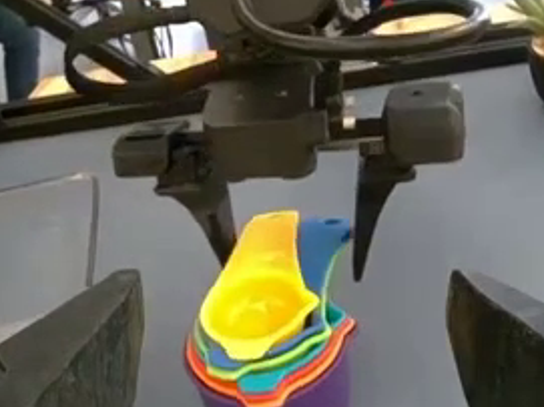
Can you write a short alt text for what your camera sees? A black robotic gripper hangs over a stack of colorful nested cups on a grey surface.
What's the camera's distance to the measuring cups located at (263, 363) in m? No need to be exact. Tell me briefly. Roughly 0.30 meters.
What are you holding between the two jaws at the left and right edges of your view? Nothing, they're open
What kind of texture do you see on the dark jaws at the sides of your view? Streaky, like wood grain
